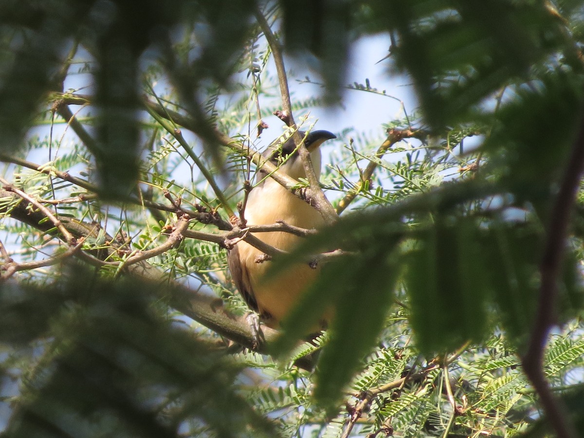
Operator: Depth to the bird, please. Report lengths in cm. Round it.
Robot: 74cm
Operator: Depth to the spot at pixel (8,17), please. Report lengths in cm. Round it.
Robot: 35cm
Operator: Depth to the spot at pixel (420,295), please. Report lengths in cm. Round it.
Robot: 39cm
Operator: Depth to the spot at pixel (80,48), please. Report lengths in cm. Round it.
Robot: 35cm
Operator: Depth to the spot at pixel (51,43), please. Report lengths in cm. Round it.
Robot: 35cm
